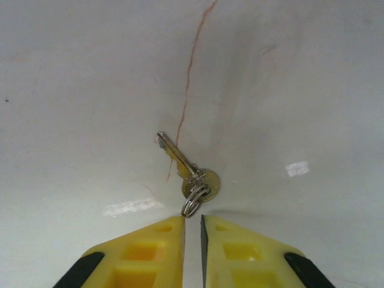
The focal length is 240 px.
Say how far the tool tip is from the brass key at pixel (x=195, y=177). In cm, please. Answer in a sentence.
The gap between the jaw tips and the brass key at pixel (x=195, y=177) is about 2.0 cm.
